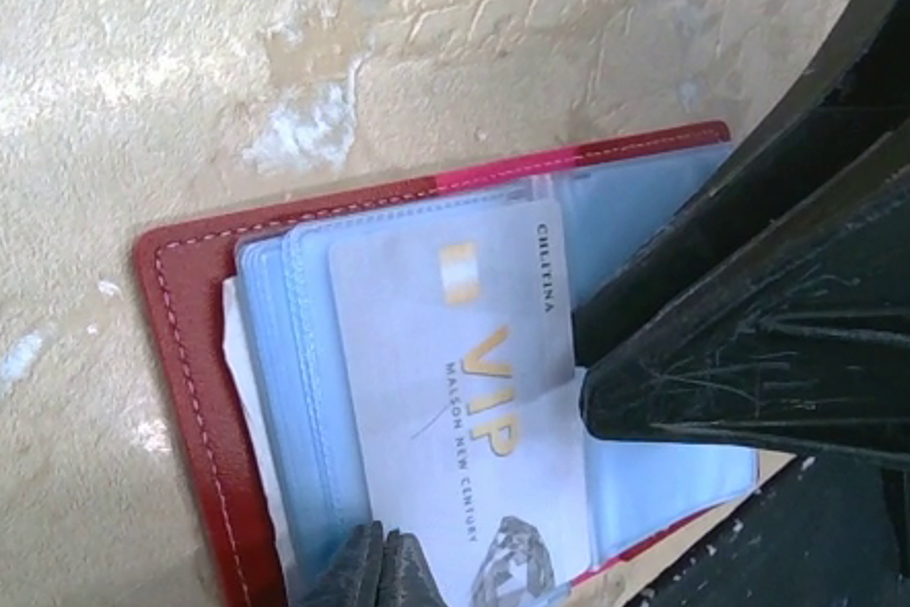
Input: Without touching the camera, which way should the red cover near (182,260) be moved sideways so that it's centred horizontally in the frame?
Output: right
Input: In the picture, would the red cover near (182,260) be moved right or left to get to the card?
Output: right
